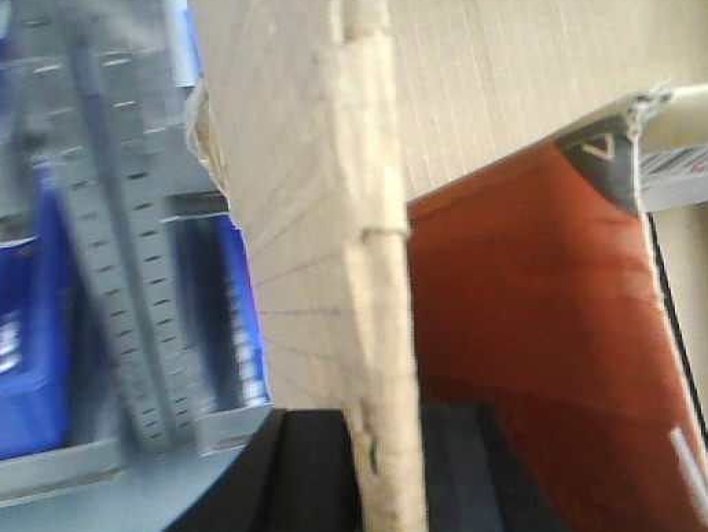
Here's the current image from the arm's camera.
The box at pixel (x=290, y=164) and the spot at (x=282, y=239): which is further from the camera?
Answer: Farther: the spot at (x=282, y=239)
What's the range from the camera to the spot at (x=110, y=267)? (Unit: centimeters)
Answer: 84.7 cm.
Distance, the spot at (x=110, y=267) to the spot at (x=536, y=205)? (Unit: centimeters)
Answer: Close to 78.5 cm.
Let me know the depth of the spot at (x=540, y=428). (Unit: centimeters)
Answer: Around 16.0 cm.
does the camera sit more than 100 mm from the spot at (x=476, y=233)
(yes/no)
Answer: yes
